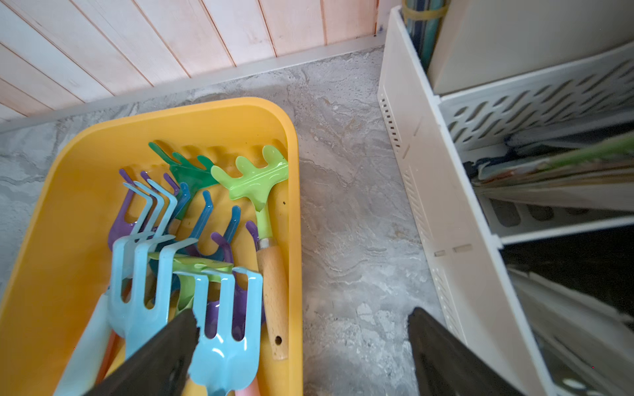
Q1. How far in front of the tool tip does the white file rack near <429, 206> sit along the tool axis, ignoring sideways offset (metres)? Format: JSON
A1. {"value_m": 0.083}

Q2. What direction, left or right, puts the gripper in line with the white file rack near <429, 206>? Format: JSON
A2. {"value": "right"}

